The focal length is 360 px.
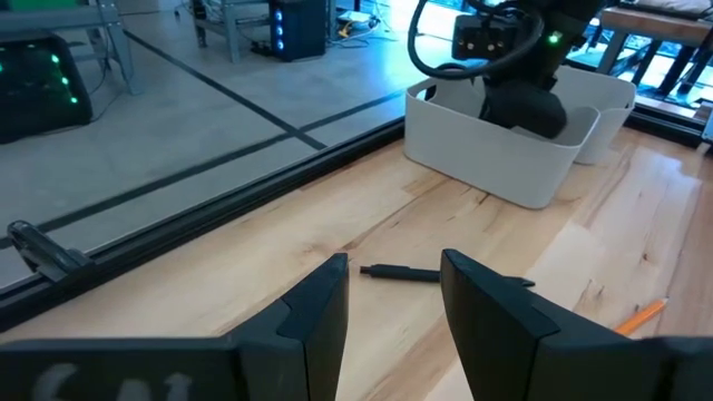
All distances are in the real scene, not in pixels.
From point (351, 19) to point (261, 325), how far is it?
4188 mm

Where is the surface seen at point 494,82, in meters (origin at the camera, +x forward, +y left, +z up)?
(0.368, -0.137, 0.124)

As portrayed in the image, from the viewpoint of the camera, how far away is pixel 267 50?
10.667 feet

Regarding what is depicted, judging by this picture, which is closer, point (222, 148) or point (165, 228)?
point (165, 228)

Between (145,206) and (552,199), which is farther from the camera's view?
(145,206)

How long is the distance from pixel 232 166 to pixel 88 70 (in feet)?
5.937

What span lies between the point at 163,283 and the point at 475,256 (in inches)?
10.30

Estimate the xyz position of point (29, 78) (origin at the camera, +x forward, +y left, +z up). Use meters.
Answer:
(1.917, 1.772, 0.671)

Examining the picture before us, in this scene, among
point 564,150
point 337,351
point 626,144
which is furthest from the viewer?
point 626,144

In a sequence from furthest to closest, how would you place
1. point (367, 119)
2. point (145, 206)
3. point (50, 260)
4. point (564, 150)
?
point (367, 119) → point (145, 206) → point (564, 150) → point (50, 260)

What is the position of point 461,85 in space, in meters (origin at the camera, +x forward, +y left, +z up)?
(0.487, -0.138, 0.161)

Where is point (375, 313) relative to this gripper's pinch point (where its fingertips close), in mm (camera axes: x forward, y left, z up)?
(162, -2, -63)

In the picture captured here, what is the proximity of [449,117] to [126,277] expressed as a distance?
330 millimetres

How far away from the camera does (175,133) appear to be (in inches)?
81.65

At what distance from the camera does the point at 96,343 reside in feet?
0.117

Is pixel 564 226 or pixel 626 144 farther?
pixel 626 144

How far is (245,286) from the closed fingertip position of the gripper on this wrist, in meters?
0.204

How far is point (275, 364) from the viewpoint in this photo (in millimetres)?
45

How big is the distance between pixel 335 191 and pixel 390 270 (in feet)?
0.406

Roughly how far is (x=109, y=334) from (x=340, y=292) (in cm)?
23.8

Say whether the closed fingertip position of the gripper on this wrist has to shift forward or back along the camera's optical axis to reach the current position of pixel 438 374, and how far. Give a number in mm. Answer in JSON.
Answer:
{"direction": "forward", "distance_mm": 127}

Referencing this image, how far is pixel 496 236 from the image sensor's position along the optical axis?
349mm

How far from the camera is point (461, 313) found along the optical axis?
89mm

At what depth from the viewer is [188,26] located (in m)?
3.852

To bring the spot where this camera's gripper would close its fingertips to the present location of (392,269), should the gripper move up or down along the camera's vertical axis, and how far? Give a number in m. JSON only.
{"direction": "down", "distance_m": 0.035}

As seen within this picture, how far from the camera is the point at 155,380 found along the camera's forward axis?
1.43 inches

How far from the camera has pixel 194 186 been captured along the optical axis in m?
1.695
